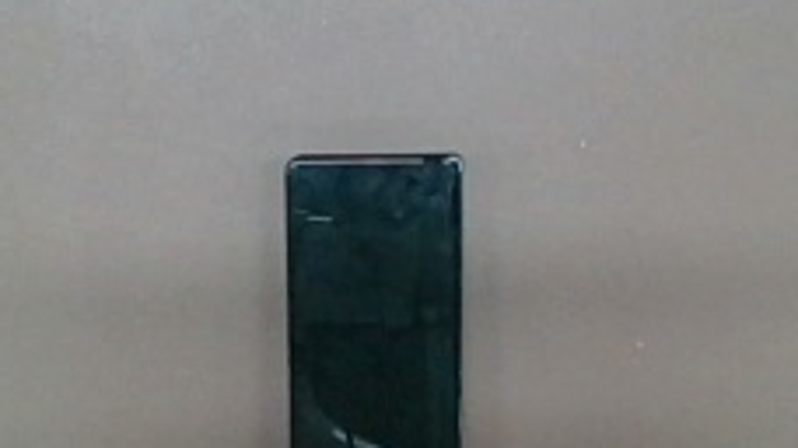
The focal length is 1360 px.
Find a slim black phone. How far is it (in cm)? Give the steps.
Pixel: (379, 344)
Opposite edges: (288, 343), (460, 343)
Size in the image = 460 - 288 = 172 px
Physical size ~ 7.0 cm
Depth = focal length * physical size / size in the image = 1360 * 7.0 / 172 = 55.3 cm
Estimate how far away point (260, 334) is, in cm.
56.8
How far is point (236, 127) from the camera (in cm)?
55.6
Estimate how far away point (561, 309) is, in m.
0.567
